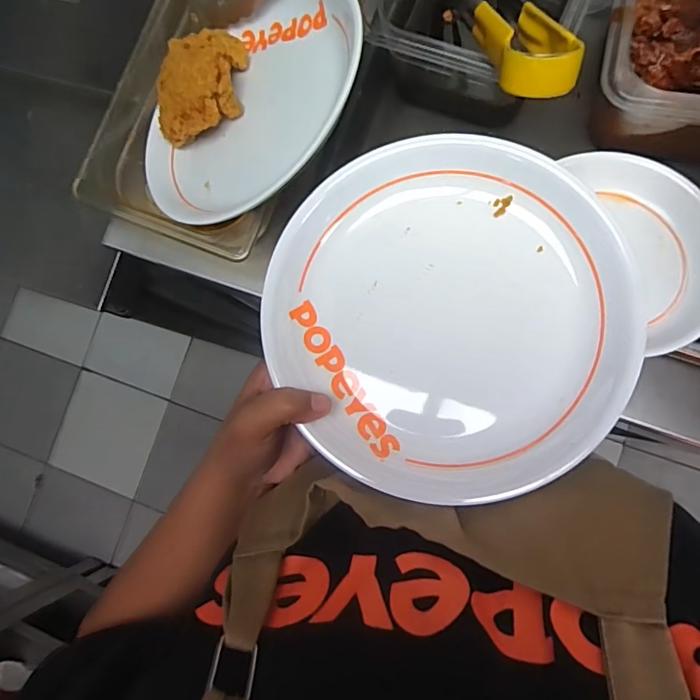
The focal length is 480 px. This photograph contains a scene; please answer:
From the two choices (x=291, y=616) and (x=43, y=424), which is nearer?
(x=291, y=616)

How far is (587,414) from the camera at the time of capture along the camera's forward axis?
280 millimetres

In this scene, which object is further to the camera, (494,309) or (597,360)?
(494,309)

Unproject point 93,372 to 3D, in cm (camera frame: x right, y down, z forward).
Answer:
(-75.1, 6.7, 141.0)

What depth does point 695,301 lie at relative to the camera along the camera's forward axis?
0.37 meters

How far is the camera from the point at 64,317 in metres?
1.39

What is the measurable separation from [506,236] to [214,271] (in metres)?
0.30

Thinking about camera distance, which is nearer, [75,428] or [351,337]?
[351,337]

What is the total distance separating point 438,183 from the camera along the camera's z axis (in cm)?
32.3

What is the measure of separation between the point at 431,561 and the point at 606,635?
2.99 inches

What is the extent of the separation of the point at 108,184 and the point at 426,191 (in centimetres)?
29.6

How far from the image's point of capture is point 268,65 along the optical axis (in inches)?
16.79

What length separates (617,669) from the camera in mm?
181

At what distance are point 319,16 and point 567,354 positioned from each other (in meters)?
0.33

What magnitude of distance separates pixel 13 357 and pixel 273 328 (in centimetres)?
144.5

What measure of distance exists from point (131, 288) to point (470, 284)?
0.48 metres

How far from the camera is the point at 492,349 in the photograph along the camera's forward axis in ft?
1.04

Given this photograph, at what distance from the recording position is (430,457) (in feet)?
0.98

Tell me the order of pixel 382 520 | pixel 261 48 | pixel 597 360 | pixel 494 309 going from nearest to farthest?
pixel 382 520 → pixel 597 360 → pixel 494 309 → pixel 261 48

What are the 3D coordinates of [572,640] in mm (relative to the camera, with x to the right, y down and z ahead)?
(91, 119, 196)

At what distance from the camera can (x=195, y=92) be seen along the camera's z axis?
0.40 m

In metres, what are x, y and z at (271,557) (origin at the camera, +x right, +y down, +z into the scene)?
(-0.041, 0.110, 0.254)

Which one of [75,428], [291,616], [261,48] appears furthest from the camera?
[75,428]
